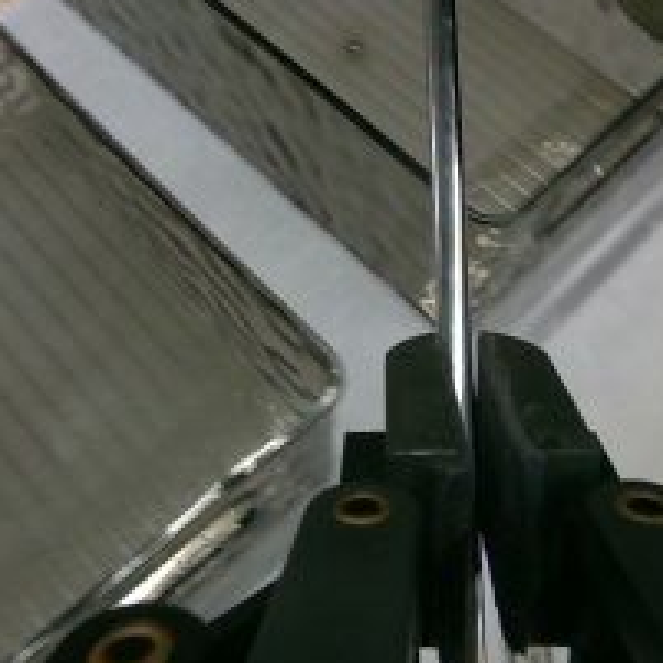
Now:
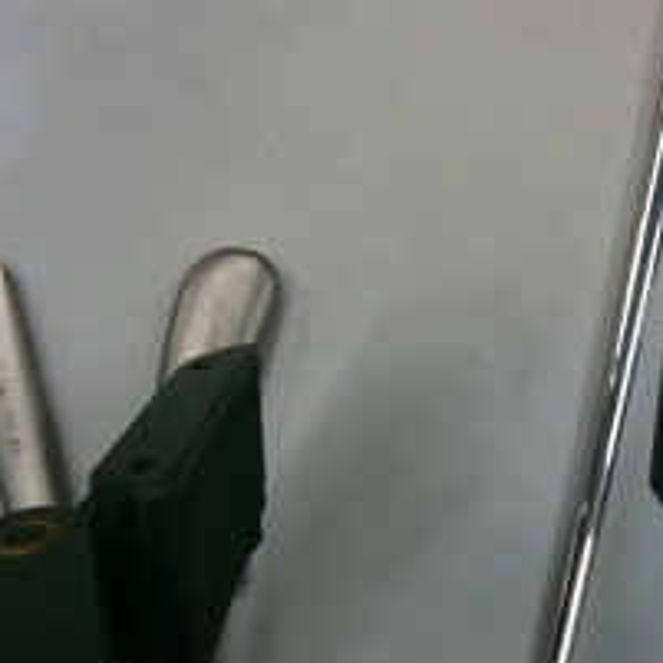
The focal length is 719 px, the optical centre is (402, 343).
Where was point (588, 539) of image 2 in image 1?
out of view
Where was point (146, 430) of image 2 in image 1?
on the gripper
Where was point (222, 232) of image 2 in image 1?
hidden
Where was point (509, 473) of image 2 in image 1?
out of view
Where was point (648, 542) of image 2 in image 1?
out of view
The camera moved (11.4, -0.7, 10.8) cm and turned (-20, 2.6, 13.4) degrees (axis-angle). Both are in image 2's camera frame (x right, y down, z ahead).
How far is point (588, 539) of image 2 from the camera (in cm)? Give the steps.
Same point in image 1: out of view, so can't triangulate
Depth ≈ 13.9 cm
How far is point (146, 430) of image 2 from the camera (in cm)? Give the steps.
Same point in image 1: it moves with the camera, so can't triangulate
Depth ≈ 7.6 cm
